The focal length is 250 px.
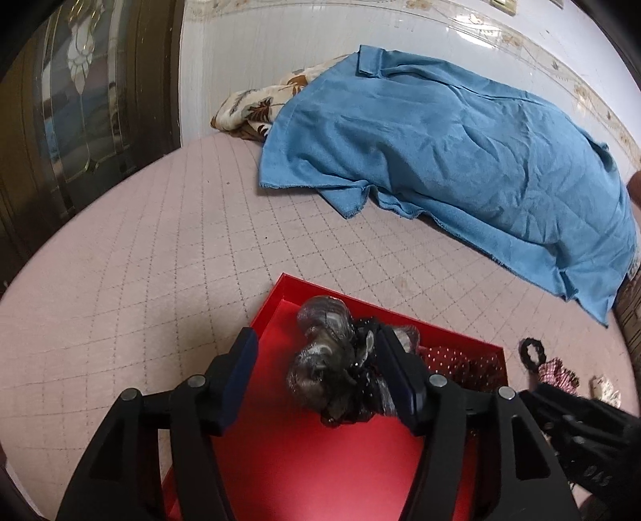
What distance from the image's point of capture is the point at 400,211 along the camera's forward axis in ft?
1.35

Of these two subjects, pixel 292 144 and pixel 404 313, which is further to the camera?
pixel 292 144

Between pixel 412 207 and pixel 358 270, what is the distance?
0.691 ft

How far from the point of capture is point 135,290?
0.694 feet

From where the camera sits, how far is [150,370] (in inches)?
6.23

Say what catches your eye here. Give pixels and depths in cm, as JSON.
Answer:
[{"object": "red box", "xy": [281, 461], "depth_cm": 13.1}, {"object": "grey-black scrunchie", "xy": [333, 361], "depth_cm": 14.9}]

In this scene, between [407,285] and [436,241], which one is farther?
[436,241]

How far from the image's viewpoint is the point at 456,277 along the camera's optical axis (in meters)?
0.31

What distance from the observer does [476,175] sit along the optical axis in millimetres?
341

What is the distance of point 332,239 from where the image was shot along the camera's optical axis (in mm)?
322

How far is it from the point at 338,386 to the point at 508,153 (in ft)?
1.54

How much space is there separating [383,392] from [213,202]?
1.116ft

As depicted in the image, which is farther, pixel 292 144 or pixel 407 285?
pixel 292 144

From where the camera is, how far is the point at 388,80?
0.46 meters

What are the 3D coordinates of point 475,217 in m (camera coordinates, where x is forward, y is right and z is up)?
(0.388, 0.296, 0.097)

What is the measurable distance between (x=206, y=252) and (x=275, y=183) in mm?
155

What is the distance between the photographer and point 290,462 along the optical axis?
13.2 centimetres

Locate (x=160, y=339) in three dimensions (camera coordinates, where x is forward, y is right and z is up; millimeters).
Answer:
(182, -141, -63)
